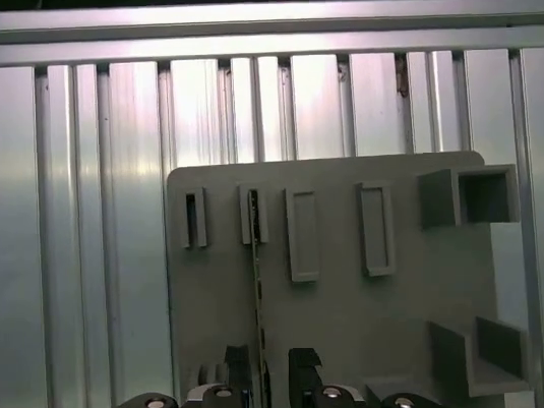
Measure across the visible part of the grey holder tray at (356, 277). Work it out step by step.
Real span ≈ 20.7 cm
Edge pixels: (171, 309), (494, 290)
Apparent span = sqrt((494 - 171)^2 + (309 - 290)^2) = 324 px
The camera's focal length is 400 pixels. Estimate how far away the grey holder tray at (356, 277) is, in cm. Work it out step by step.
Depth = focal length * real span / apparent span = 400 * 20.7 / 324 = 25.6 cm
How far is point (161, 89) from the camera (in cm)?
26.8
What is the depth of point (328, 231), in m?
0.253
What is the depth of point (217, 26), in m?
0.265
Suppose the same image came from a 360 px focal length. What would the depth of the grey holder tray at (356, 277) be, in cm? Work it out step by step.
Depth = focal length * real span / apparent span = 360 * 20.7 / 324 = 23.0 cm
